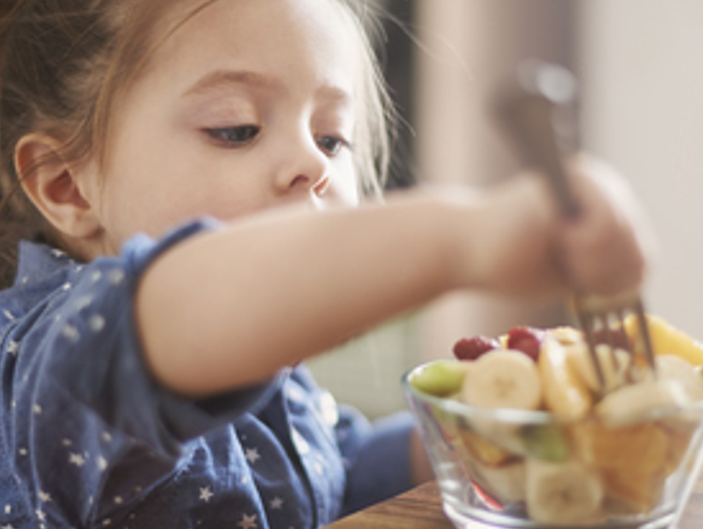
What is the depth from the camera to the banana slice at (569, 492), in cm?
48.3
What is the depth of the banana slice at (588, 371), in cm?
49.7
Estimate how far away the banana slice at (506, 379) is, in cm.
48.6
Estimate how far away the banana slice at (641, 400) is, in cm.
47.1
